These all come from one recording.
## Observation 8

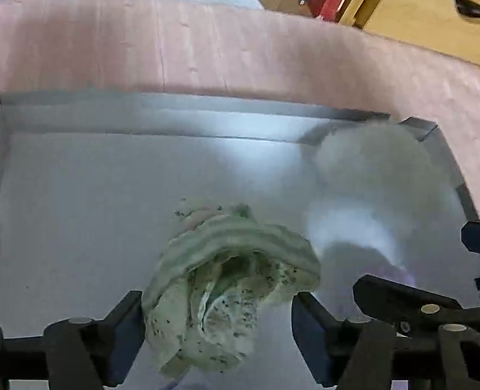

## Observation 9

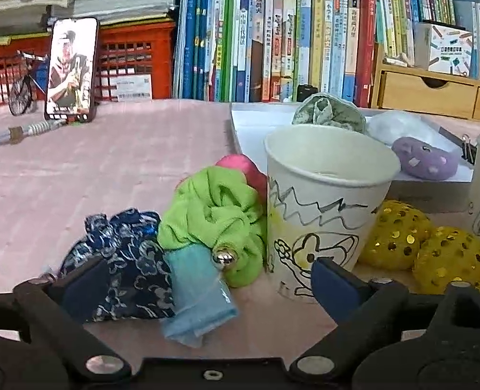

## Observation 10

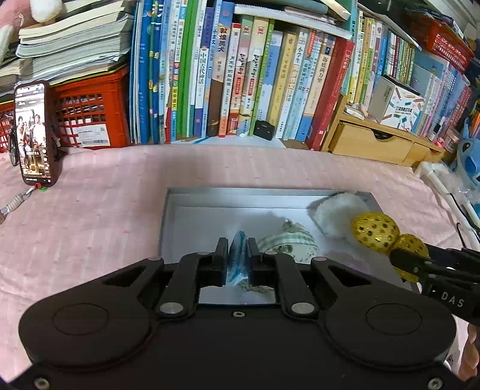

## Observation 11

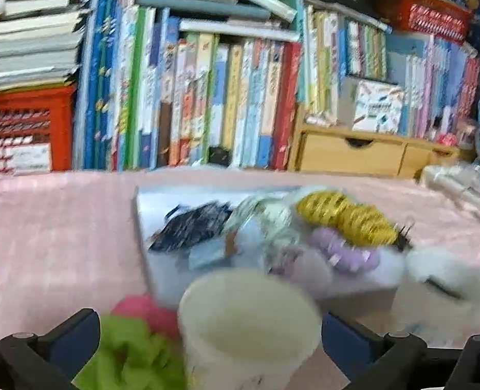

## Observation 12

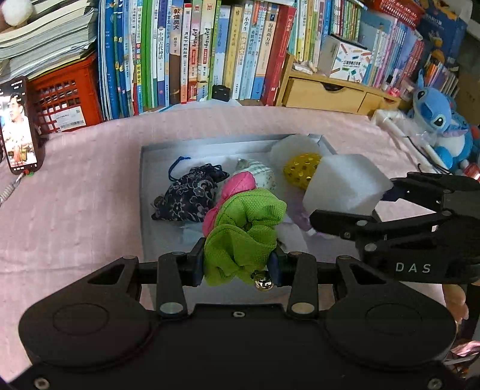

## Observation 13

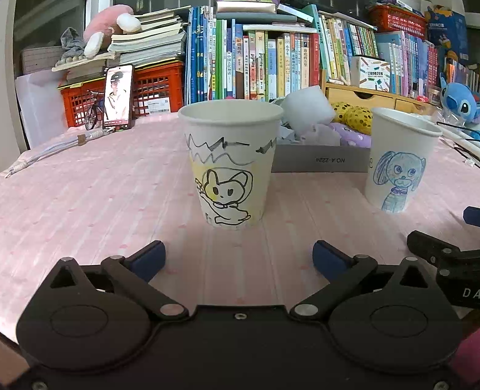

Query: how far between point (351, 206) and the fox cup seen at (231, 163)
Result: 0.129 metres.
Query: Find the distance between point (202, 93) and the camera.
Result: 0.537 metres.
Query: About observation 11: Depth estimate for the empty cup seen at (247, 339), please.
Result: 0.219 metres.
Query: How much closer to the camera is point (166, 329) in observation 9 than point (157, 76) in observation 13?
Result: 0.315 metres.
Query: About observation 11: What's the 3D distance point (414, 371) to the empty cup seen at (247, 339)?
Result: 0.151 metres.
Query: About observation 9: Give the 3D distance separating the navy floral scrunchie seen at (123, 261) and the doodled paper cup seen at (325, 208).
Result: 0.107 metres.
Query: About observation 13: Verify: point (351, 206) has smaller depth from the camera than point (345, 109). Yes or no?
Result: Yes.
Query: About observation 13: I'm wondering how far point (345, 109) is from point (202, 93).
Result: 0.366 metres.
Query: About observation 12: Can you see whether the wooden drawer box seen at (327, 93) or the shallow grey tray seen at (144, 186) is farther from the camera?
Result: The wooden drawer box.
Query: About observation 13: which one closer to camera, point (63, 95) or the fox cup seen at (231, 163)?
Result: The fox cup seen at (231, 163).
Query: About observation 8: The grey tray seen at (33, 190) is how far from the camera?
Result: 0.212 metres.
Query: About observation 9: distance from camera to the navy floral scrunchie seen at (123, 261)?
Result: 0.181 metres.
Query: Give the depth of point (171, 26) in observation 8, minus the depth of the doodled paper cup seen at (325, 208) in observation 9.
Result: 0.146 metres.
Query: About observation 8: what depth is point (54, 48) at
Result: 0.271 metres.
